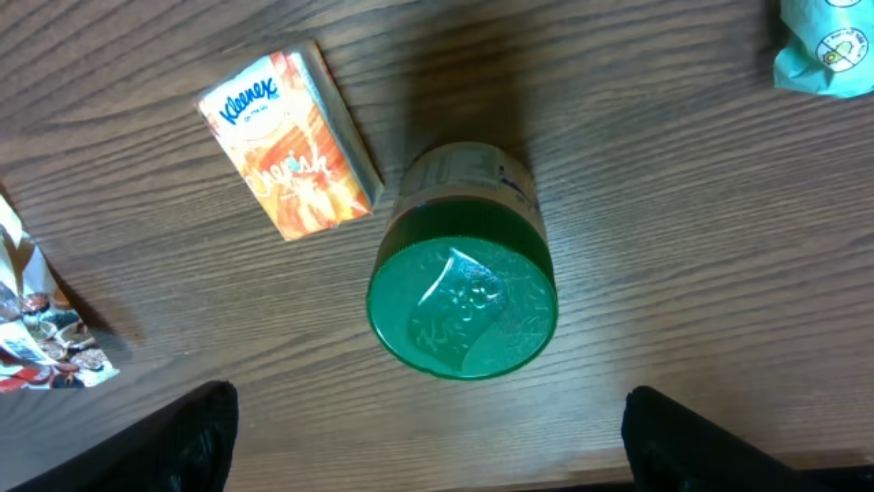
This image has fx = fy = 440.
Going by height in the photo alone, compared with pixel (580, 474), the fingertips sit higher.
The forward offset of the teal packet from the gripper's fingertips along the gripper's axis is 0.086 m.
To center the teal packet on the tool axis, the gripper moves 0.129 m to the right and 0.065 m up.
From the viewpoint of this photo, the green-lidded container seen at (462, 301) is 0.148 m away.
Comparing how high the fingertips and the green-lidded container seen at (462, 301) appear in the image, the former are lower.
